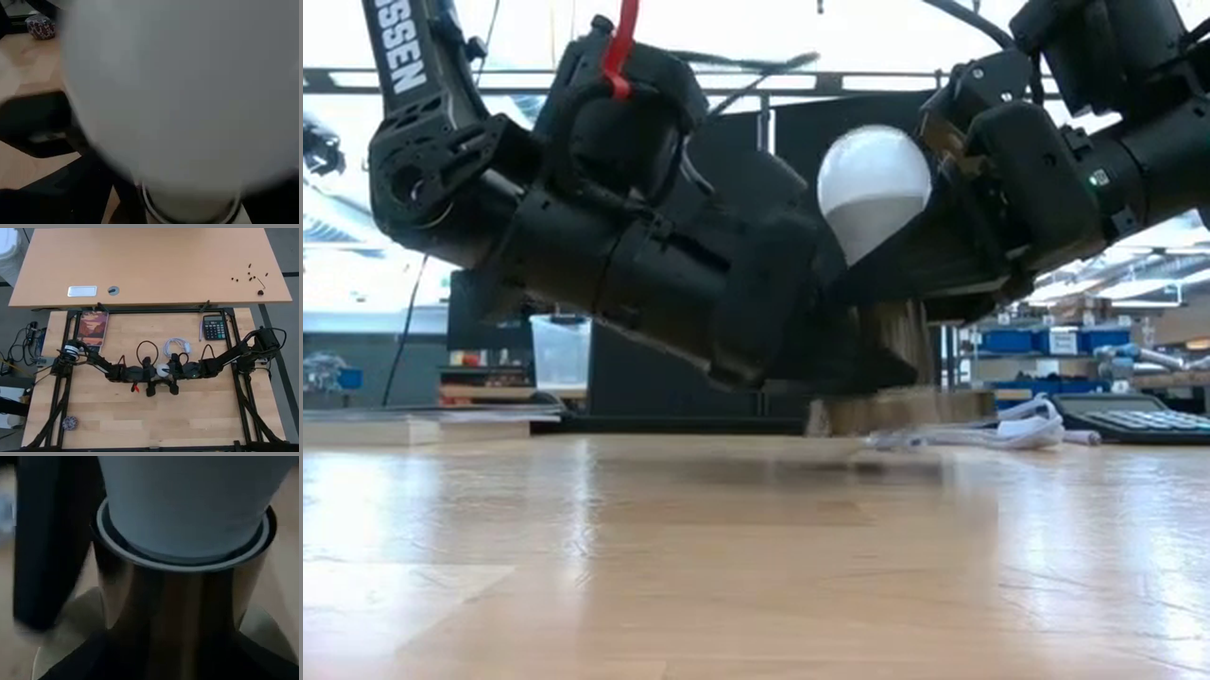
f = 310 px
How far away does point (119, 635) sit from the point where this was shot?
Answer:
3.2 inches.
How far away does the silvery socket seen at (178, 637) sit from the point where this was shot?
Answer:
2.8 inches.
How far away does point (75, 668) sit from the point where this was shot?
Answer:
2.9 inches.
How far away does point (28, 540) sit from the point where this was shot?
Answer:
2.6 inches.
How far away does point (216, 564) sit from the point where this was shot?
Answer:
2.5 inches.
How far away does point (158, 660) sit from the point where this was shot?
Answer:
3.2 inches.
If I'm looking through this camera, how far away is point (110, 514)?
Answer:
2.7 inches.
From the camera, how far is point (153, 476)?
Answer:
2.1 inches.
